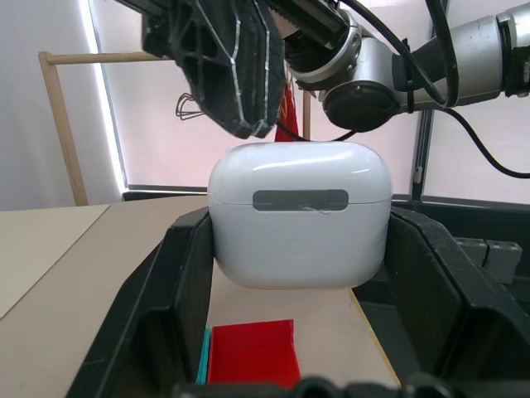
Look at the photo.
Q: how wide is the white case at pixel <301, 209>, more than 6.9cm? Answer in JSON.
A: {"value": false}
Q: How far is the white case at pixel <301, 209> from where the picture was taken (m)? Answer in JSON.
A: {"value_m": 0.086}
